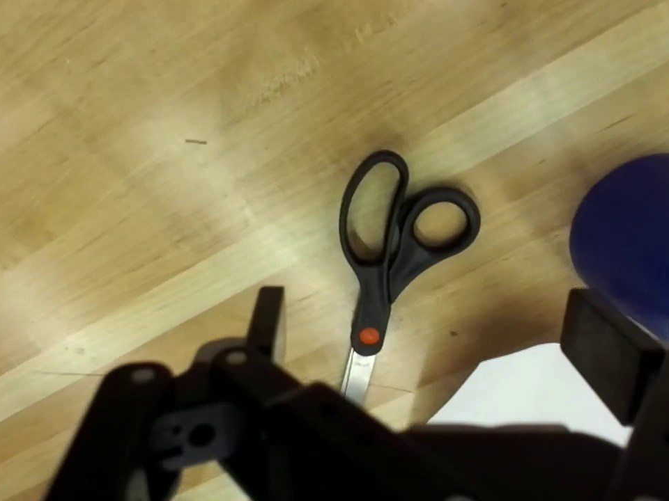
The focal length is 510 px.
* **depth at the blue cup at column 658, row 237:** 0.20 meters.
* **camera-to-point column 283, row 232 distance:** 0.28 meters.
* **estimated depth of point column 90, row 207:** 0.28 meters.
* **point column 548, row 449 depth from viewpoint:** 0.09 meters.
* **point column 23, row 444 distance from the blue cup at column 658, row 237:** 0.40 meters.
